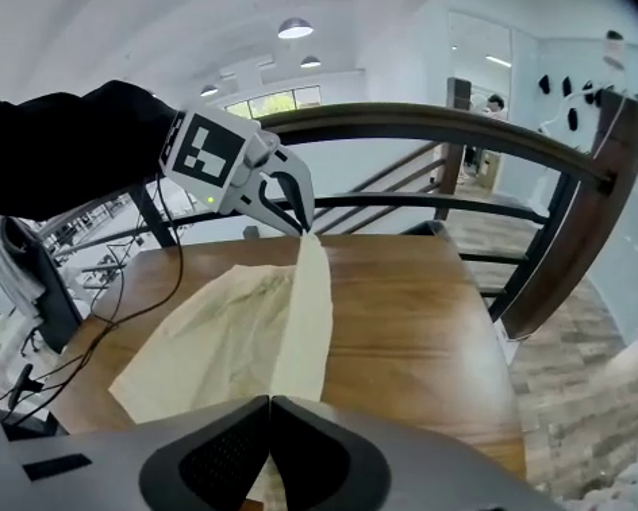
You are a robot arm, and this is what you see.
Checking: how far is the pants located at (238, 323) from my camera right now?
32.7 centimeters
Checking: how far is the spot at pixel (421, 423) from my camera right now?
20.3 centimeters
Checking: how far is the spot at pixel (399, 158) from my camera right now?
188.5 centimeters
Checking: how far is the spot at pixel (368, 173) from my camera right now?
199.3 centimeters
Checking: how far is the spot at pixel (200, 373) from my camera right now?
24.8 centimeters
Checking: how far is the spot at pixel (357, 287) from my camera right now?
39.7 centimeters
